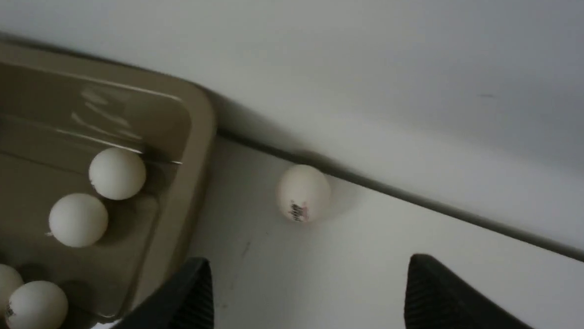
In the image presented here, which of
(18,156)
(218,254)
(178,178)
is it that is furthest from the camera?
(18,156)

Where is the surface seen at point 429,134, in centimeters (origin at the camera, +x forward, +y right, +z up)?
(21.2, 6.5, 1.4)

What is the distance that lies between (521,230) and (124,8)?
0.902ft

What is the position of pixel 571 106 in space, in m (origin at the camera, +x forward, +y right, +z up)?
(0.146, 0.091, 0.019)

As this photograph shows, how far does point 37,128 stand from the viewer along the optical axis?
39.7cm

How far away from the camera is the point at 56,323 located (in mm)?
319

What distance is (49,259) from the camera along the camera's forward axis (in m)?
0.354

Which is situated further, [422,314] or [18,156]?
[18,156]

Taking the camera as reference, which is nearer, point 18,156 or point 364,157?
point 364,157

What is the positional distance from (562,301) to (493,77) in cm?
20.4

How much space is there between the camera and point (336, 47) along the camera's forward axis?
0.559 ft

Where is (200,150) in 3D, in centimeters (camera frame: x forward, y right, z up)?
(26.3, -5.4, 0.8)

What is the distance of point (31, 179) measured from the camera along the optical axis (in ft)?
1.251

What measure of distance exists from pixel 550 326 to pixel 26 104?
1.370 feet

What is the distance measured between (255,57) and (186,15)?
0.035 metres

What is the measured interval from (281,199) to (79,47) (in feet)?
0.541

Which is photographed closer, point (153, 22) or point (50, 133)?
point (153, 22)

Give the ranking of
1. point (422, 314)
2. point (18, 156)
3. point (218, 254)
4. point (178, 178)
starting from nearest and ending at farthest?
1. point (422, 314)
2. point (178, 178)
3. point (218, 254)
4. point (18, 156)

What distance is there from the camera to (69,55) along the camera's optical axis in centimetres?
29.6

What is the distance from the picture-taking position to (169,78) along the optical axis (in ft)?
0.916

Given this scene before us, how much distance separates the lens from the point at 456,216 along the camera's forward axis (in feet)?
1.046

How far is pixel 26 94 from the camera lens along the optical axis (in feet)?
1.150

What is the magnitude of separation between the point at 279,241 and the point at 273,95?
127 mm
